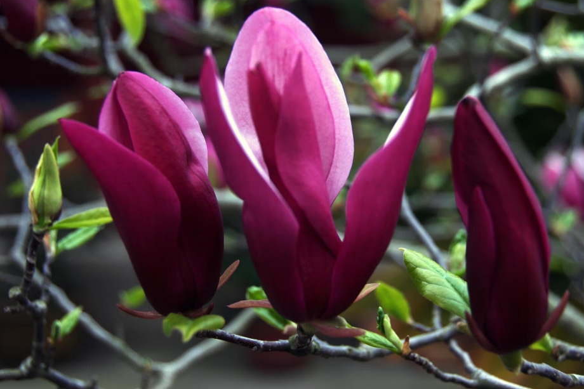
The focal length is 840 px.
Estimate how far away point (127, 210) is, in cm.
25.3
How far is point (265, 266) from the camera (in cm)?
25.3
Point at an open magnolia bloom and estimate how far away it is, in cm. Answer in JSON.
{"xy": [305, 164], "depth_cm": 25.1}
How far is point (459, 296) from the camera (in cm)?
28.6
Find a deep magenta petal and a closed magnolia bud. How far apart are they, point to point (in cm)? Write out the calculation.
Deep magenta petal: pixel (379, 197), depth ~ 24.9 cm
Closed magnolia bud: pixel (500, 236), depth ~ 25.0 cm
Gap in the image plane ~ 3.8 cm
Depth gap = 25.0 - 24.9 = 0.1 cm
Straight-line distance = sqrt(gap in the image plane**2 + depth gap**2) = sqrt(3.8**2 + 0.1**2) = 3.8 cm
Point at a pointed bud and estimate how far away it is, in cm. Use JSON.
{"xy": [46, 191], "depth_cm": 30.8}
